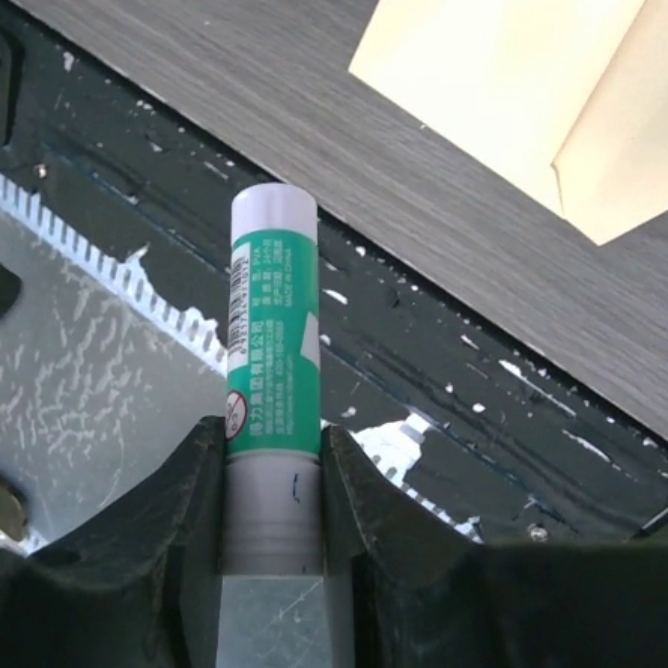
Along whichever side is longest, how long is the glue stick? 3.1 inches
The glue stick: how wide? 0.7 inches
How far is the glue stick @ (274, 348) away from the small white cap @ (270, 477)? 1.0 inches
